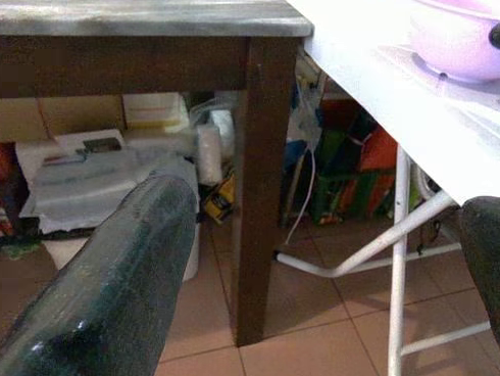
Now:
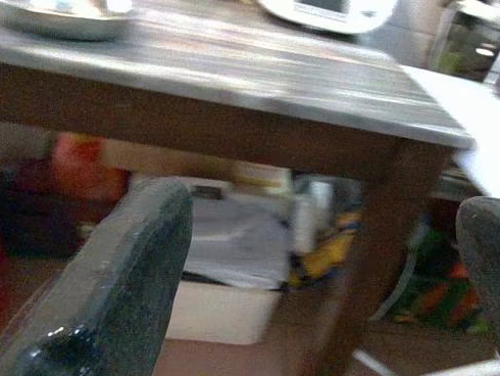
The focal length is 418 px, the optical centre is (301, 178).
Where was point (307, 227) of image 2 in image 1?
[214, 157]
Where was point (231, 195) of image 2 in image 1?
[127, 143]
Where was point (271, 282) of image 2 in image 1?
hidden
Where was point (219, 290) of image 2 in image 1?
hidden
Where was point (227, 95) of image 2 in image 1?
[35, 25]
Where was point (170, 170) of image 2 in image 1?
[54, 131]
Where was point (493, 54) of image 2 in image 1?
out of view
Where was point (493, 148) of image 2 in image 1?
[329, 29]
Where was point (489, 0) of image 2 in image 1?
out of view
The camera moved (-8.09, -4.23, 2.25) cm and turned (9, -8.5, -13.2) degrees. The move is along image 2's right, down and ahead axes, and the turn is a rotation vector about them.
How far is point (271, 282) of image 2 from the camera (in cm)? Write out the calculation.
Match in image 1: hidden, so can't triangulate
Estimated depth ≈ 87.8 cm
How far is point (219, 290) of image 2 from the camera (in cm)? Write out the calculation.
Match in image 1: hidden, so can't triangulate
Estimated depth ≈ 88.5 cm
